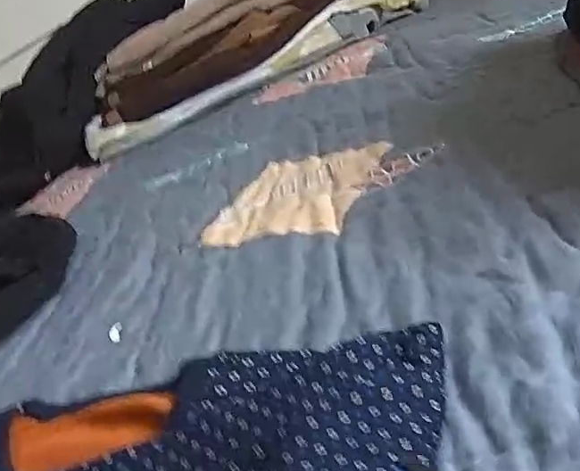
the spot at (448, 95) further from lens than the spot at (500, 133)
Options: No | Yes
Yes
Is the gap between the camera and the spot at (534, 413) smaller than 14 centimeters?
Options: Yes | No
No
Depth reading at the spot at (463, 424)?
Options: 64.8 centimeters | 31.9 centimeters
31.9 centimeters
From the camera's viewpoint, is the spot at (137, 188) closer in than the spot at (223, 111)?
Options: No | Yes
Yes
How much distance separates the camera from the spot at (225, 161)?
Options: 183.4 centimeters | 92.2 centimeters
92.2 centimeters
